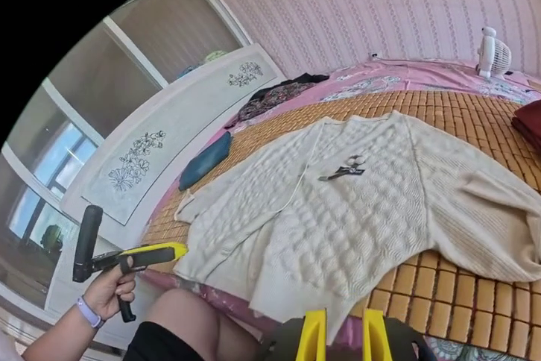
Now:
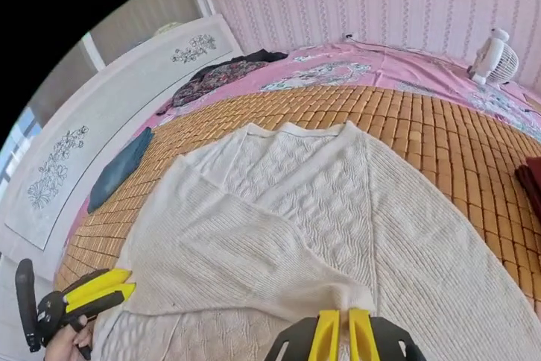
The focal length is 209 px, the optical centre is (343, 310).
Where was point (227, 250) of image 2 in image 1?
[330, 169]
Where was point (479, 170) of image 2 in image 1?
[484, 125]
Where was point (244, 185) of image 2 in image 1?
[332, 146]
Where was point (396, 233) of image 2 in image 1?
[432, 153]
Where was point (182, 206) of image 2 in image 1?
[288, 160]
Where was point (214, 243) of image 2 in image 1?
[320, 169]
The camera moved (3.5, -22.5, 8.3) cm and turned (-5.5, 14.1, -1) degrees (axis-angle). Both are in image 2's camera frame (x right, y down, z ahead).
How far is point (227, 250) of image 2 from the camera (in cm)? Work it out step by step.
Same point in image 1: (330, 169)
Lens distortion: too large to triangulate
Depth by eye ≈ 21.5 cm
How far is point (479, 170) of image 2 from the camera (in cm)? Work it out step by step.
Same point in image 1: (484, 125)
Lens distortion: too large to triangulate
Depth by eye ≈ 24.4 cm
